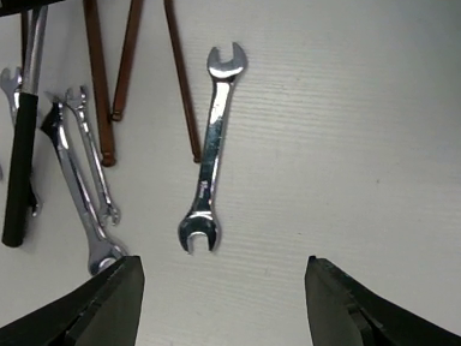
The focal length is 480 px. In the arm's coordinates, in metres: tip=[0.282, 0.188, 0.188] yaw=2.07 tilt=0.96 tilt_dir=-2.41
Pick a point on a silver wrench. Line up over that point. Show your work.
Silver wrench: pixel (77, 106)
Where the gripper would land: (311, 247)
Gap right in the picture ≈ -0.189 m
Gap up in the picture ≈ 0.113 m
Picture right, in the arm's axes = (cos(yaw), sin(yaw)) = (cos(2.07), sin(2.07)) = (-0.479, 0.878)
Picture up, in the arm's axes = (-sin(yaw), cos(yaw)) = (-0.878, -0.479)
Move = gap right · picture right + gap up · picture up = -0.189 · (-0.479, 0.878) + 0.113 · (-0.878, -0.479) = (-0.009, -0.220) m
Goal = tip + move = (0.282, 0.188) + (-0.009, -0.220) = (0.273, -0.032) m
Distance to move = √((-0.009)² + (-0.220)²) = 0.220 m
Lined up to begin with (within 0.02 m)? 0.220 ≥ 0.02, so no
